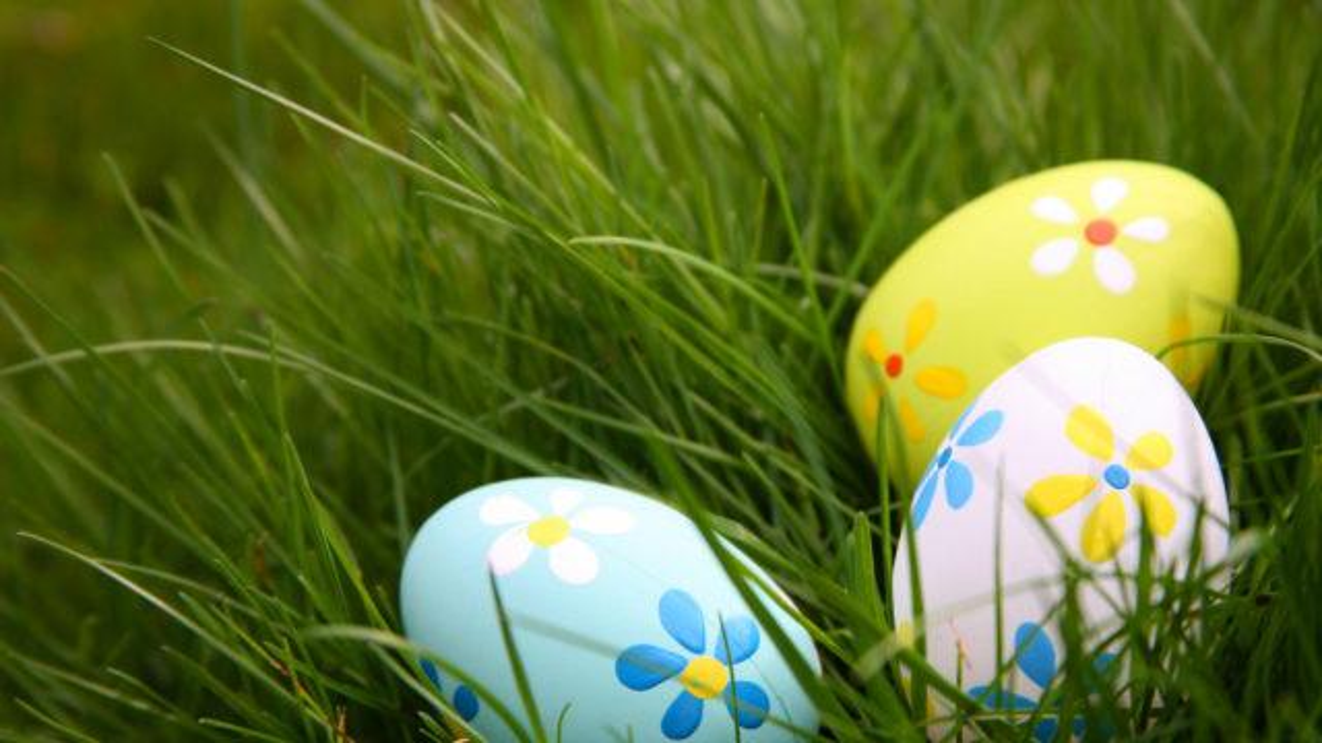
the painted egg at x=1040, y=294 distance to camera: 34 cm
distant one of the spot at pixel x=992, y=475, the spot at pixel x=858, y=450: the spot at pixel x=858, y=450
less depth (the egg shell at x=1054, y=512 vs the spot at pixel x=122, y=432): the egg shell at x=1054, y=512
